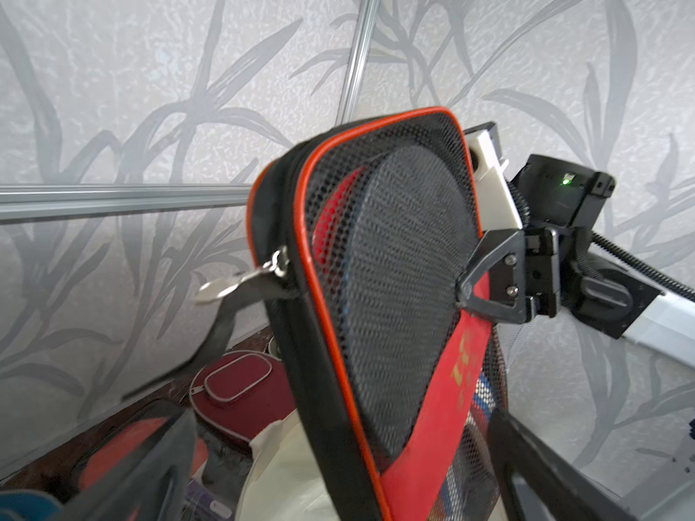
How much greater is the camera distance to point column 230, row 365 than to point column 318, row 140? Round it.

53 centimetres.

For this image, determine the depth of the black-and-red case at column 389, row 293. Round it.

13 centimetres.

Distance of point column 475, row 75 from the lens? Round it.

65 centimetres.

